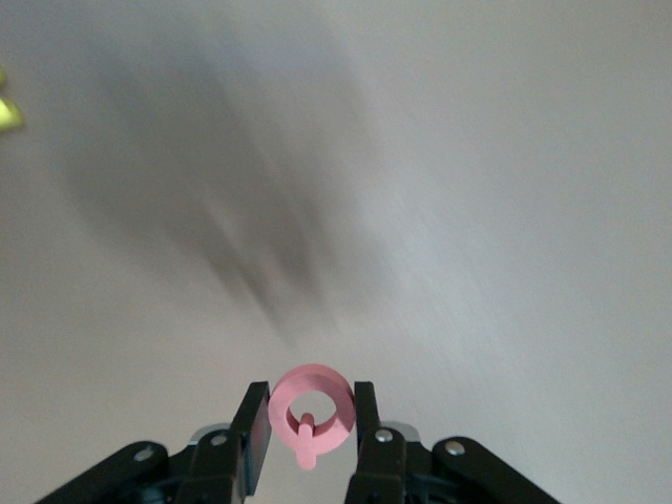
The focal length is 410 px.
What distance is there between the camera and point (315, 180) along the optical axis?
21.2 cm

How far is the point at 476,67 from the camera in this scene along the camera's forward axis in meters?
0.201

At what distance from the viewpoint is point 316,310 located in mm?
228

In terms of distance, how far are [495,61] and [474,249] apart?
96mm

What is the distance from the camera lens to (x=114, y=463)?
104 mm

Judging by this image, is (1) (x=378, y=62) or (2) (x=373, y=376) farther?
(2) (x=373, y=376)

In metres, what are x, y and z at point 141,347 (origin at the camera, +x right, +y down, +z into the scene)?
(-0.113, 0.054, 0.232)

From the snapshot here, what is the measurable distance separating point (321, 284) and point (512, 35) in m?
0.159

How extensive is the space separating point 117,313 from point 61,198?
0.068 meters

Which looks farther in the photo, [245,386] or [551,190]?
[245,386]

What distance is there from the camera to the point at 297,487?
25.6 cm

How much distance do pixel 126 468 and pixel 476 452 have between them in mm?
90

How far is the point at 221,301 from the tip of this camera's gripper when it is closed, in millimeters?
89

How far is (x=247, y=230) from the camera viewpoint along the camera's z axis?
0.714 ft

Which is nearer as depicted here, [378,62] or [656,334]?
[378,62]

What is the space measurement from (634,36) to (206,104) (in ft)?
0.706

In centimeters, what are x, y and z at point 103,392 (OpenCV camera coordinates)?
(-13.9, 8.2, 23.8)

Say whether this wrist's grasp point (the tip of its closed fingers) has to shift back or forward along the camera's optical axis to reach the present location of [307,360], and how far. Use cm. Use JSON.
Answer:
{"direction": "forward", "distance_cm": 7.2}

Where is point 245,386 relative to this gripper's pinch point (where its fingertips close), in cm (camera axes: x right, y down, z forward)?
(-4.4, 1.9, 7.5)

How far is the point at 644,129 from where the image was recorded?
0.209 meters

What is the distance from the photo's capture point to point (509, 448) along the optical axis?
25.1cm

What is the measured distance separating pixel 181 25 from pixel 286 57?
0.052 m

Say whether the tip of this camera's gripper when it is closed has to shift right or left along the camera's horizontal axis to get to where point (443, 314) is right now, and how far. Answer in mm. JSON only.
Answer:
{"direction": "right", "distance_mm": 70}

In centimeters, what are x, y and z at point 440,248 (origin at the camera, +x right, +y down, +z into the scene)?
(5.6, -0.3, 22.1)

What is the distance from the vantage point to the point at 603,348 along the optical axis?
236 millimetres
